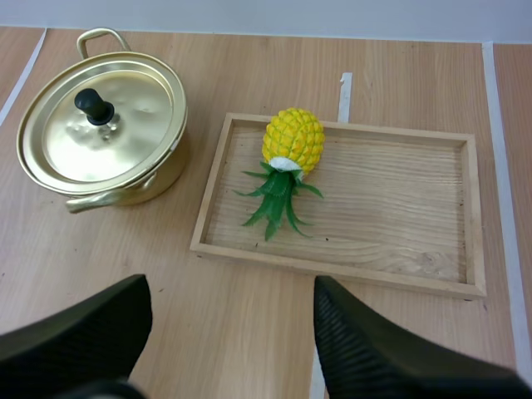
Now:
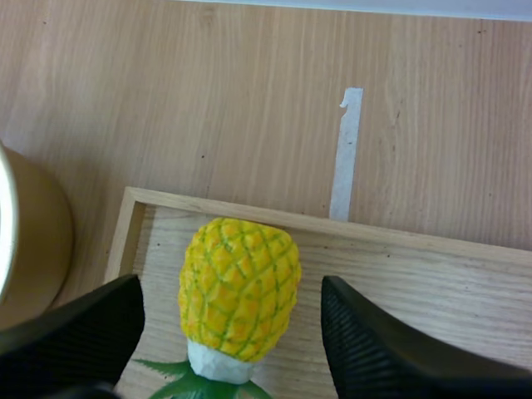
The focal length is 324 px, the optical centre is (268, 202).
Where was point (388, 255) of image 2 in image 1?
[370, 144]
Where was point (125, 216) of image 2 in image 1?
[226, 126]
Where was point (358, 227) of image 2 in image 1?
[353, 124]
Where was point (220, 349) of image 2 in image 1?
[288, 157]
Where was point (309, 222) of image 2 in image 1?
[327, 124]
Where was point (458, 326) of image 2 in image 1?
[410, 175]
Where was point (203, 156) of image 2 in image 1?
[264, 106]
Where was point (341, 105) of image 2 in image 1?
[340, 80]
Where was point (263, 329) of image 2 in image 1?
[308, 149]
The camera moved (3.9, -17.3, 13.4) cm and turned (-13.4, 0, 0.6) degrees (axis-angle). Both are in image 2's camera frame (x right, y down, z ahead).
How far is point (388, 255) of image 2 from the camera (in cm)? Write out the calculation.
Match in image 1: (370, 144)
Lens distortion: small
With the camera's turn undone = (370, 144) rotated by (13.4, 0, -0.6) degrees = (376, 60)
Parallax in y = 60 − 255 = -195 px
Pixels from centre = 60 − 202 = -142 px
Depth = (focal length × move down − pixels from centre × move ahead) ÷ parallax = (324 × (-17.3) − (-142) × 13.4) ÷ (-195) = (-5605.2 − (-1902.8)) ÷ (-195) = -3702.4 ÷ (-195) = 19.0 cm
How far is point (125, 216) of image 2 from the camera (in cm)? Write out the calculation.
Match in image 1: (226, 126)
Lens distortion: small
With the camera's turn undone = (226, 126) rotated by (13.4, 0, -0.6) degrees = (221, 40)
Parallax in y = 40 − 216 = -176 px
Pixels from centre = 40 − 202 = -162 px
Depth = (focal length × move down − pixels from centre × move ahead) ÷ parallax = (324 × (-17.3) − (-162) × 13.4) ÷ (-176) = (-5605.2 − (-2170.8)) ÷ (-176) = -3434.4 ÷ (-176) = 19.5 cm
